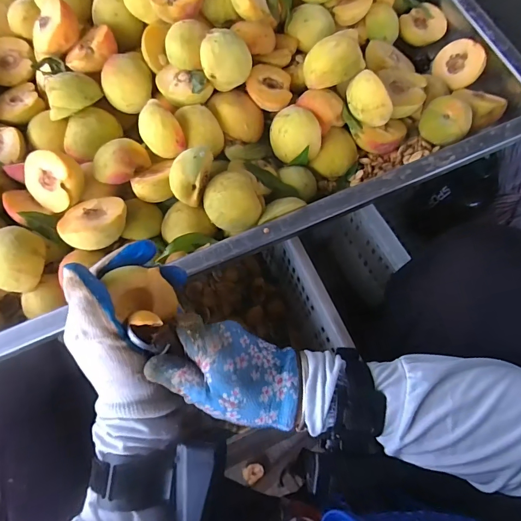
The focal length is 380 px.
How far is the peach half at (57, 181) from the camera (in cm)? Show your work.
Endpoints: (54, 152), (54, 213)
Physical size ≈ 6.6 cm
Apparent size = 213 − 152 = 61 px
Depth = focal length × physical size / apparent size = 380 × 6.6 / 61 = 41.1 cm
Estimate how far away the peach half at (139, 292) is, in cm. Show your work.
Endpoints: (100, 279), (178, 310)
Physical size ≈ 6.5 cm
Apparent size = √((178 − 100)² + (310 − 279)²) = 84 px
Depth = focal length × physical size / apparent size = 380 × 6.5 / 84 = 29.4 cm
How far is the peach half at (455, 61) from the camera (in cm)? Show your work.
Endpoints: (480, 44), (447, 85)
Physical size ≈ 6.8 cm
Apparent size = √((480 − 447)² + (85 − 44)²) = 53 px
Depth = focal length × physical size / apparent size = 380 × 6.8 / 53 = 48.8 cm
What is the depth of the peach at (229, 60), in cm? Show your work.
Endpoints: (226, 28), (226, 91)
Physical size ≈ 6.8 cm
Apparent size = 91 − 28 = 63 px
Depth = focal length × physical size / apparent size = 380 × 6.8 / 63 = 41.0 cm
